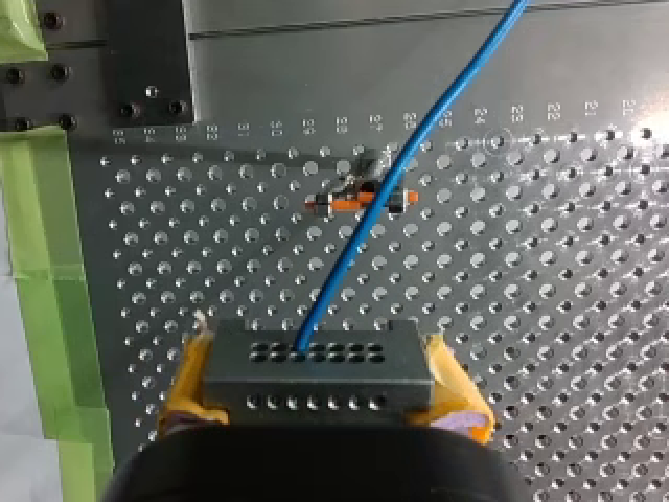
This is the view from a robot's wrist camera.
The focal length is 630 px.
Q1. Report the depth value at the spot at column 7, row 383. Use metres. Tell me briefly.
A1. Maybe 0.438 m.

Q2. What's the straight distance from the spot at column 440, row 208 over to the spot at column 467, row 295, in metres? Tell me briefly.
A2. Approximately 0.058 m.

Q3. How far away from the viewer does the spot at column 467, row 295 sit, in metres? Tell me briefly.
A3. About 0.393 m from the camera.

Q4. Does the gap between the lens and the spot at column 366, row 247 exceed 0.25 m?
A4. yes

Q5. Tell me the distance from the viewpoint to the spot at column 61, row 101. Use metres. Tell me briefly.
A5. The spot at column 61, row 101 sits about 0.389 m away.

